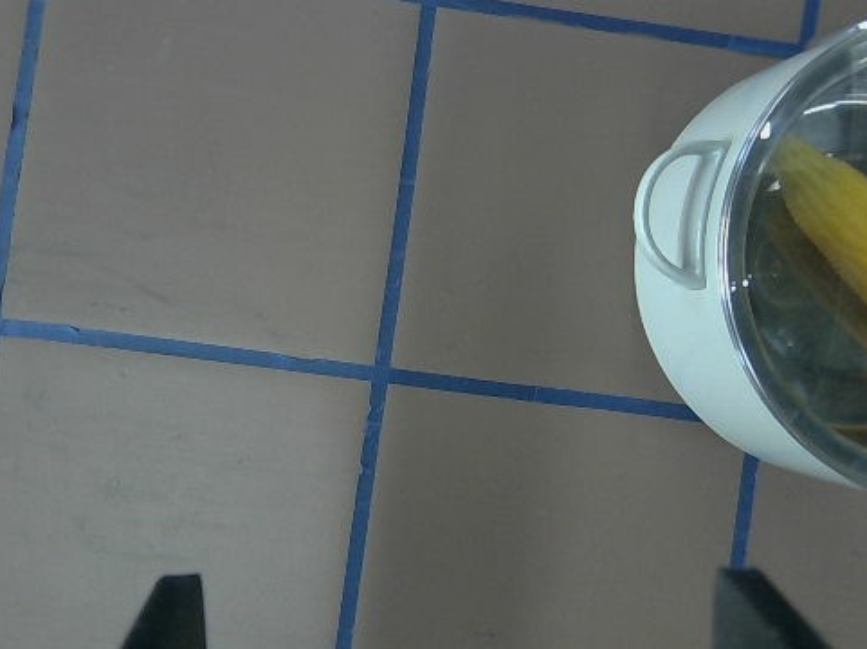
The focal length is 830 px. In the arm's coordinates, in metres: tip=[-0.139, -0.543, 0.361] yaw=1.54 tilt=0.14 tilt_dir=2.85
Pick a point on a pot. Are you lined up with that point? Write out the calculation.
Pot: pixel (689, 345)
Spot straight below the gripper: (387, 398)
Error right in the picture ~ 0.158 m
Error up in the picture ~ 0.035 m
Picture right, in the arm's axes = (cos(yaw), sin(yaw)) = (cos(1.54), sin(1.54)) = (0.031, 1.000)
Picture up, in the arm's axes = (-sin(yaw), cos(yaw)) = (-1.000, 0.031)
Move = error right * picture right + error up * picture up = 0.158 * (0.031, 1.000) + 0.035 * (-1.000, 0.031) = (-0.030, 0.159) m
Goal = tip + move = (-0.139, -0.543) + (-0.030, 0.159) = (-0.169, -0.384) m
Distance to move = sqrt((-0.030)**2 + 0.159**2) = 0.162 m
Lined up (within 0.02 m)? 0.162 >= 0.02, so no
